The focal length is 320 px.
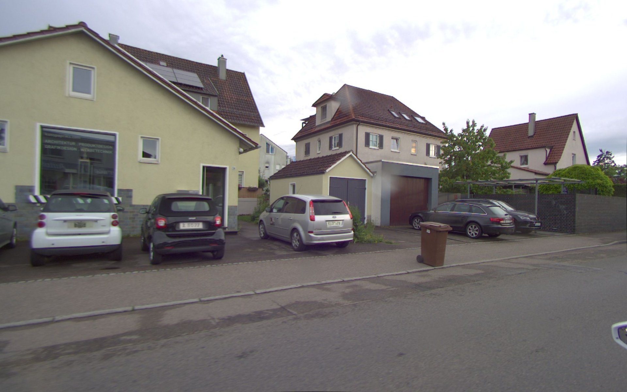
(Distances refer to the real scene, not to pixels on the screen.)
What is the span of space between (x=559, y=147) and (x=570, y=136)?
3264mm

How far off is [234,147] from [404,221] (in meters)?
9.99

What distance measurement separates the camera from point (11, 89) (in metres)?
9.43

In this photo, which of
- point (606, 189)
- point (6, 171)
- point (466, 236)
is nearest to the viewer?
point (6, 171)

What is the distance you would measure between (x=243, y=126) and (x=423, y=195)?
1399cm

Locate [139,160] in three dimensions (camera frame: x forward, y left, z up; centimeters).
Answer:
(1120, 615, 128)

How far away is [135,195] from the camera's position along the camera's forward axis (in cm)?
1114

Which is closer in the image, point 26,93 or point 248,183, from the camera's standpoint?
point 26,93

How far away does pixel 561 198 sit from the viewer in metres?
16.7

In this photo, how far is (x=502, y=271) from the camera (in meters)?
7.30

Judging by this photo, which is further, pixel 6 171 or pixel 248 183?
pixel 248 183

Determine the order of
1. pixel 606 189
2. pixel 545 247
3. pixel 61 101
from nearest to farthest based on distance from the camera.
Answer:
1. pixel 61 101
2. pixel 545 247
3. pixel 606 189

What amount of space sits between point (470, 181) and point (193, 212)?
2194cm

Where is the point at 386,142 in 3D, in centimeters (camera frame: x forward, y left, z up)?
(2742, -601, 455)

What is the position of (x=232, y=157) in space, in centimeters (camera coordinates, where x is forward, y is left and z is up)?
(1291, 334, 156)

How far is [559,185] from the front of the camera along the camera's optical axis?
58.6 feet

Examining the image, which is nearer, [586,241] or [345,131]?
[586,241]

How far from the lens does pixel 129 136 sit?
433 inches

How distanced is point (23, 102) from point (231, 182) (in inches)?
261

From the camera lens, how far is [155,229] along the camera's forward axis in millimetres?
7127

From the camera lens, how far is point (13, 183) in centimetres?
948

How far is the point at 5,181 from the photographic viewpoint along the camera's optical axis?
9367 mm

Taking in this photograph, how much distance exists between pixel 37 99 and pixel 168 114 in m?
3.64
